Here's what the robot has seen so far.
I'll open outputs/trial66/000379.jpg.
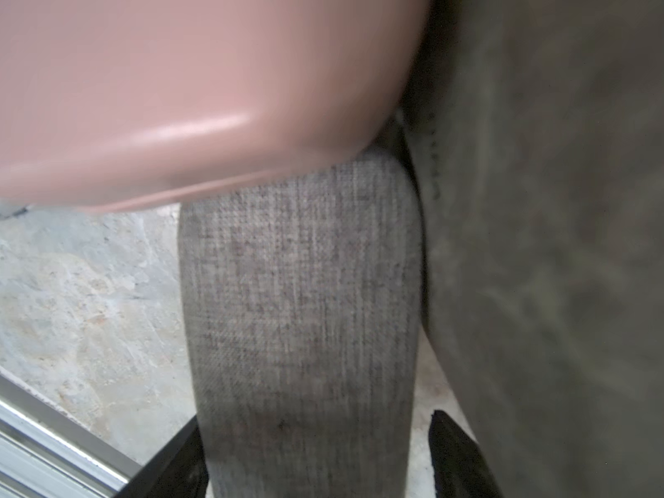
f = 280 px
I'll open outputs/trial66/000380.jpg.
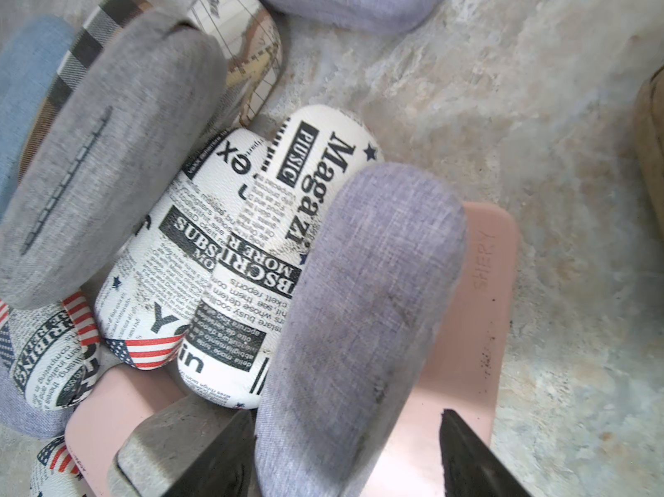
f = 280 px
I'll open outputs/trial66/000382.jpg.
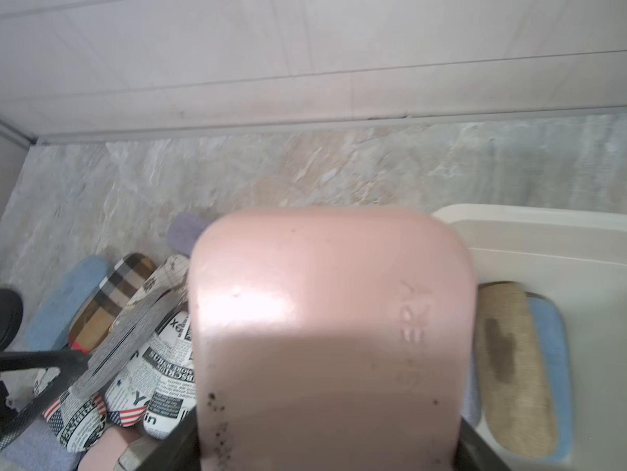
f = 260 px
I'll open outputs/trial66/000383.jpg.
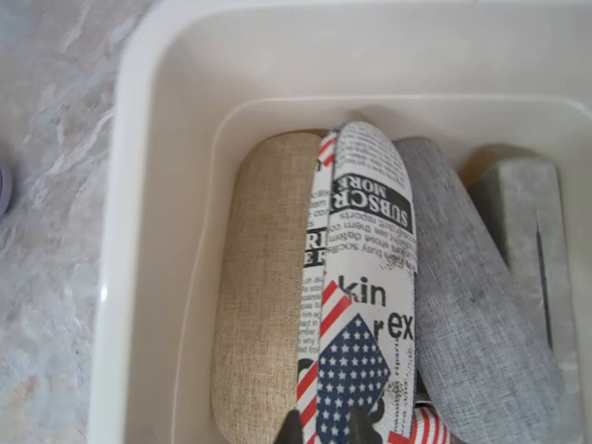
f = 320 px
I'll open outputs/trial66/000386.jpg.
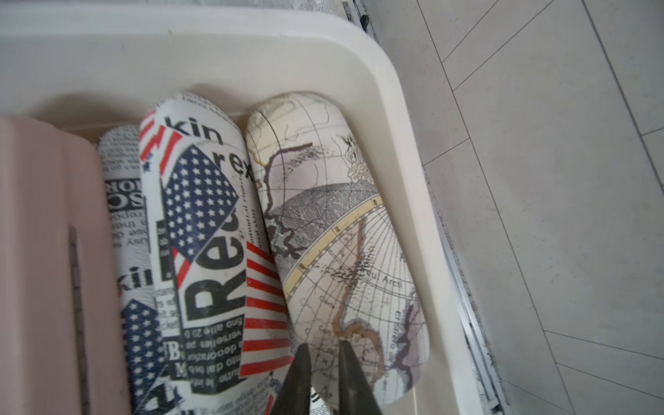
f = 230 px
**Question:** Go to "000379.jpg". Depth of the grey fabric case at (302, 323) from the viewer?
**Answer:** 64 millimetres.

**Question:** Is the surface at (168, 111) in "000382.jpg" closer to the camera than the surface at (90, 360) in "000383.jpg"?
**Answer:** No.

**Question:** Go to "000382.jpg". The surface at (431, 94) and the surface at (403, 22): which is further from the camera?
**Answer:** The surface at (431, 94).

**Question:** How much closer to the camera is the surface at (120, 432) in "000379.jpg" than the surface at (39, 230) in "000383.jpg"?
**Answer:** 209 millimetres.

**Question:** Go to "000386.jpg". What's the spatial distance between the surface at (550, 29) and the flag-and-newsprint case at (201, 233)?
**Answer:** 308 millimetres.

